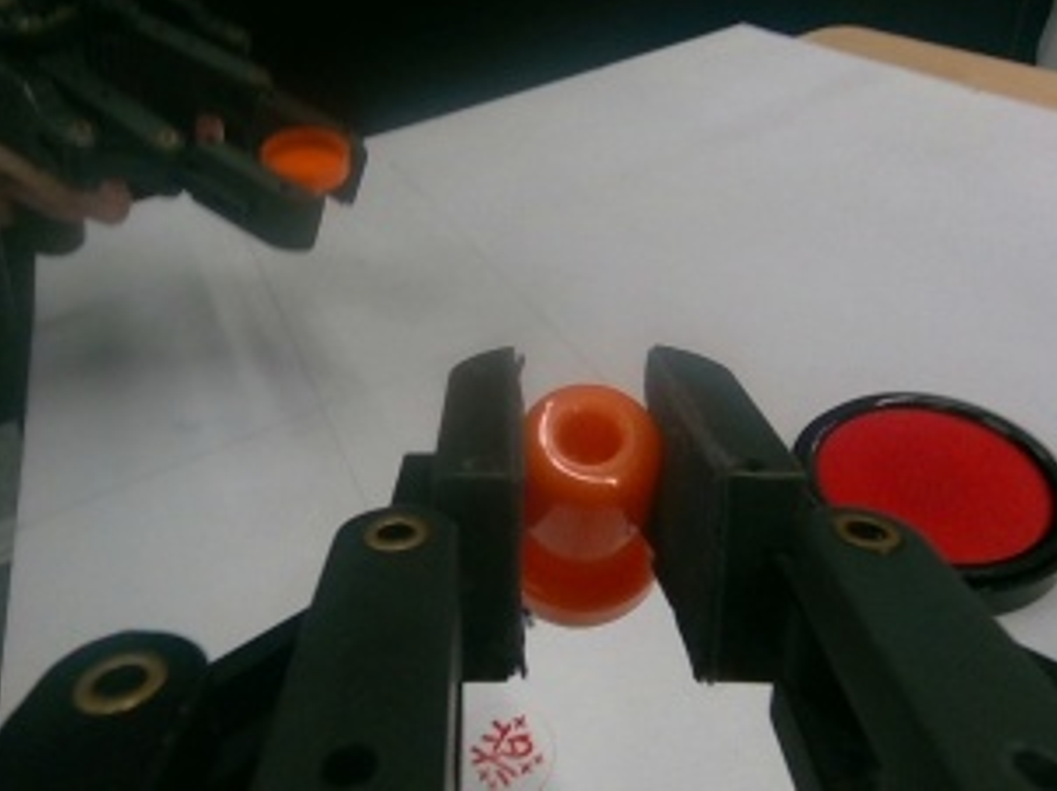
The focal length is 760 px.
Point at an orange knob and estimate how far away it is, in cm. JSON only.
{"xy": [593, 442], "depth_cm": 8.4}
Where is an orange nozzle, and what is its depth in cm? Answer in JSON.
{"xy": [302, 152], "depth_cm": 23.9}
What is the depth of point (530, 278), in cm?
33.0
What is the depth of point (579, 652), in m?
0.189
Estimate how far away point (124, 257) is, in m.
0.397
